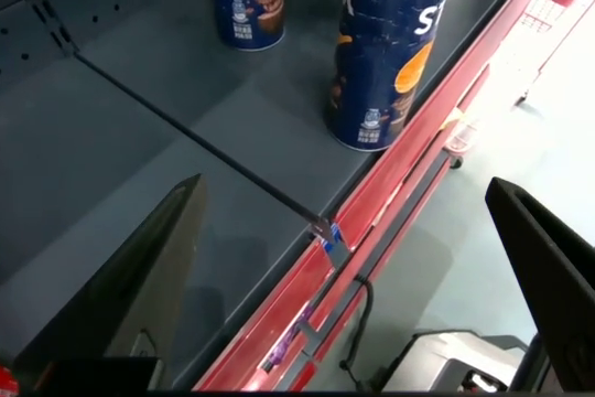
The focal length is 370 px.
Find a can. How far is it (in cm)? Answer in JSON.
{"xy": [390, 27], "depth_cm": 21.3}
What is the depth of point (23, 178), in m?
0.273
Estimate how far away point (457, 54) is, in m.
0.376
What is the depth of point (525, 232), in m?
0.104
